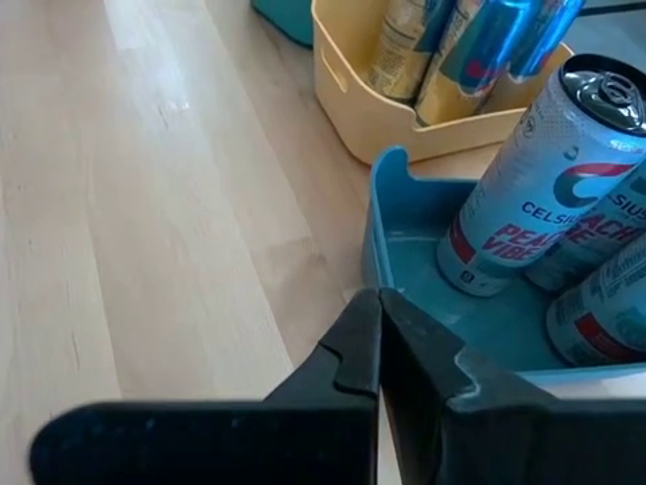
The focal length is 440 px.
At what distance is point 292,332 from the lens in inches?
10.80

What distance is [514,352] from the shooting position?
285 millimetres

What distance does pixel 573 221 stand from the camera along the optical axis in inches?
9.12

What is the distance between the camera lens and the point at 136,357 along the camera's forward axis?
0.829ft

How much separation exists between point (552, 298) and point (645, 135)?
15.3cm

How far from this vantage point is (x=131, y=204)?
1.010 feet

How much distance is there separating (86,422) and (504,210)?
23.8 cm

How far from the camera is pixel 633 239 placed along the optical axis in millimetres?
241

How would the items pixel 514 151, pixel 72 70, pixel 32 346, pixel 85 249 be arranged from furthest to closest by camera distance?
pixel 72 70 > pixel 85 249 > pixel 32 346 > pixel 514 151

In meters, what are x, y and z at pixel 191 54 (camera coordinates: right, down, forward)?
(-0.121, -0.173, 0.406)

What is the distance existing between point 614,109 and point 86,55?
401 millimetres

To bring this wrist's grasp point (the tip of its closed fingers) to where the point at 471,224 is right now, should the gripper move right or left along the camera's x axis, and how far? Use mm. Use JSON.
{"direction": "right", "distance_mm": 77}

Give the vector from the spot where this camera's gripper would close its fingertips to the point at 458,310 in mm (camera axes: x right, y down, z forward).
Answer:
(78, 28, 188)

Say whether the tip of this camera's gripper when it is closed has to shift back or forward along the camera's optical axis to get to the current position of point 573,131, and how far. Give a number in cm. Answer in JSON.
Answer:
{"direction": "forward", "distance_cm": 8.3}

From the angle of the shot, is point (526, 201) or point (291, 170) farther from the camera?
point (291, 170)

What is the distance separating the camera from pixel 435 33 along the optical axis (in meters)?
0.332

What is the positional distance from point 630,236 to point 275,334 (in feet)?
0.704

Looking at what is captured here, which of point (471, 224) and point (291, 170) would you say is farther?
point (291, 170)

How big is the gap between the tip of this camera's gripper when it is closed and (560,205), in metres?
0.157

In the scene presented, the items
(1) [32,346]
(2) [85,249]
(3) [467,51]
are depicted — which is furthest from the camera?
(3) [467,51]

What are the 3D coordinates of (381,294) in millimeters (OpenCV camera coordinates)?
(14, 12, 103)

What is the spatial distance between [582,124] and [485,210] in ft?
0.244

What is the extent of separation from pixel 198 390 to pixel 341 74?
233mm

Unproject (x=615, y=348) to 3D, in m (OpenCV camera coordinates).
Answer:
(0.173, 0.062, 0.250)

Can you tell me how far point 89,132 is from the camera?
33.7 centimetres

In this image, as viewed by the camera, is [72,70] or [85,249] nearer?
[85,249]

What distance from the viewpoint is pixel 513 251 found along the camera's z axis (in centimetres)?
25.4
